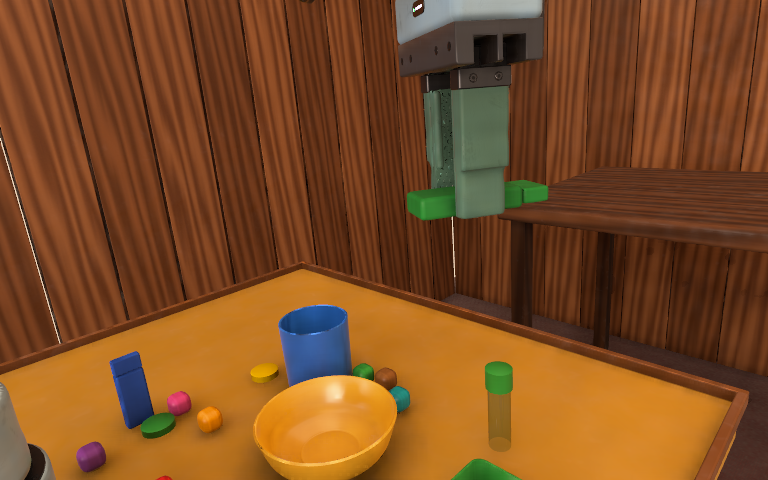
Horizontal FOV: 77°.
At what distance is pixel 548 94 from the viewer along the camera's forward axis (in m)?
2.060

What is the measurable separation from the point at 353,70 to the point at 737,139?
1.409 meters

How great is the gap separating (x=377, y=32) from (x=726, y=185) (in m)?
1.408

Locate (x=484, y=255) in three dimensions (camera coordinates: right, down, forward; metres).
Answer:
(0.520, 0.080, 2.510)

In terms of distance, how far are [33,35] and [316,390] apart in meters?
1.282

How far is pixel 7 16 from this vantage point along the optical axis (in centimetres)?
119.9

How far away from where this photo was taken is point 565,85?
200.0cm

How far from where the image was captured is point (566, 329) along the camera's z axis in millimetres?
2211

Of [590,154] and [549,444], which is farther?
[590,154]

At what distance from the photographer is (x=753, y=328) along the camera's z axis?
68.56 inches

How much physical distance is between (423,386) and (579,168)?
171.4cm

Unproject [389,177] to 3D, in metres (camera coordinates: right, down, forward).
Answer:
(0.025, -0.286, 2.220)

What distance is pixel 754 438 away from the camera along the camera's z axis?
146.3 cm

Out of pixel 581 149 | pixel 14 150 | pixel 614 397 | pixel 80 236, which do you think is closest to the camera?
pixel 614 397

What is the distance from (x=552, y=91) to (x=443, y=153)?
1.942 m

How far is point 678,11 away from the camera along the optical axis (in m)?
1.665

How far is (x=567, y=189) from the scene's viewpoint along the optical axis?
1424 millimetres

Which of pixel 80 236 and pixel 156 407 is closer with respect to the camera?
pixel 156 407

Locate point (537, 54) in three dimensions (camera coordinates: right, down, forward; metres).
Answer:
(0.078, -0.095, 0.248)

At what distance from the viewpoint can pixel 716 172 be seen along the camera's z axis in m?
1.492

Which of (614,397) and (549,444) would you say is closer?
(549,444)

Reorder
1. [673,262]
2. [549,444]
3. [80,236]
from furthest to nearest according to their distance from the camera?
[673,262], [80,236], [549,444]

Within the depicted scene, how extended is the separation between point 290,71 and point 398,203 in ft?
2.595
